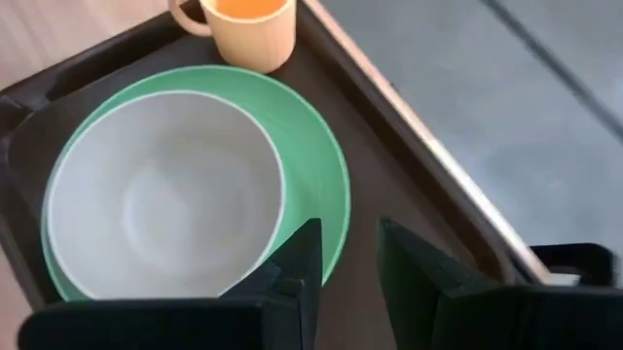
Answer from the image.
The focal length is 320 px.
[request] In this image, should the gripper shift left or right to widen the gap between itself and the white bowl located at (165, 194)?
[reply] right
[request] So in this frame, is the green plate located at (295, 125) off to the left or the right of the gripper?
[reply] left
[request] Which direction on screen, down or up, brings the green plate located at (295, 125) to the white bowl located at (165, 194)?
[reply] down
